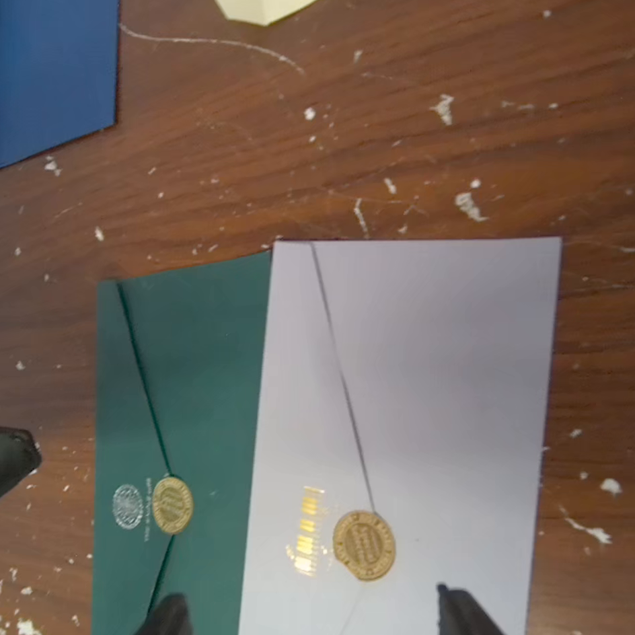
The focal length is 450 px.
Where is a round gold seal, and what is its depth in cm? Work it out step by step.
Pixel: (361, 535)
Edge pixels: (345, 563), (386, 523)
Apparent size = √((386 - 345)² + (563 - 523)²) = 57 px
Real size ≈ 2.4 cm
Distance = focal length · real size / apparent size = 450 · 2.4 / 57 = 18.9 cm
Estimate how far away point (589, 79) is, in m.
0.171
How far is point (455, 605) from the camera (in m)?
0.082
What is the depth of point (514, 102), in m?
0.182
